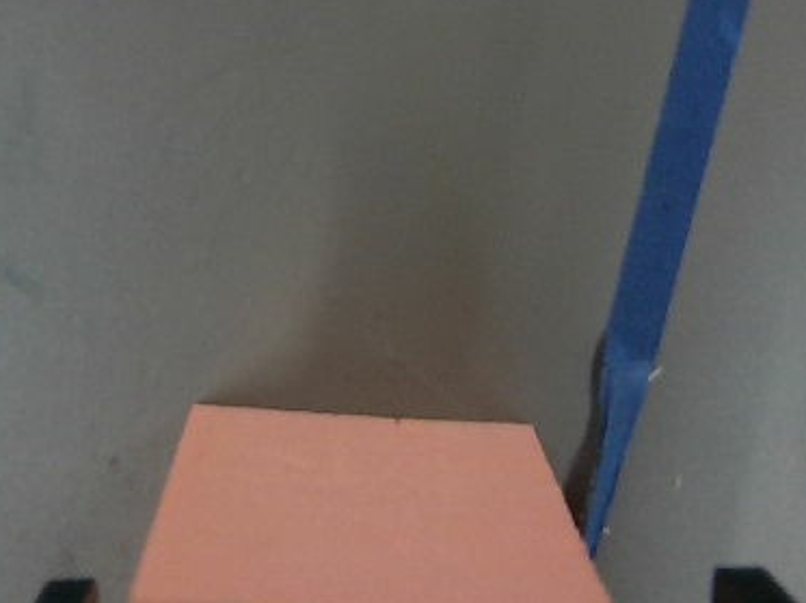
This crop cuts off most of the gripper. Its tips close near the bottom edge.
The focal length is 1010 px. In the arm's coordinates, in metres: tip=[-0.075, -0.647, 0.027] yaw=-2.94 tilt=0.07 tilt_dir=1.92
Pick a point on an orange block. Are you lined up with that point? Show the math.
Orange block: pixel (359, 582)
Spot straight below the gripper: (398, 593)
Error right in the image: about -0.006 m
Error up in the image: about 0.019 m
Image right, in the arm's axes = (cos(yaw), sin(yaw)) = (cos(-2.94), sin(-2.94)) = (-0.980, -0.200)
Image up, in the arm's axes = (-sin(yaw), cos(yaw)) = (0.200, -0.980)
Move = error right * image right + error up * image up = -0.006 * (-0.980, -0.200) + 0.019 * (0.200, -0.980) = (0.010, -0.017) m
Goal = tip + move = (-0.075, -0.647) + (0.010, -0.017) = (-0.065, -0.664) m
Length of the move = sqrt(0.010^2 + (-0.017)^2) = 0.01972 m
Lined up (within 0.02 m)? 0.01972 < 0.02, so yes
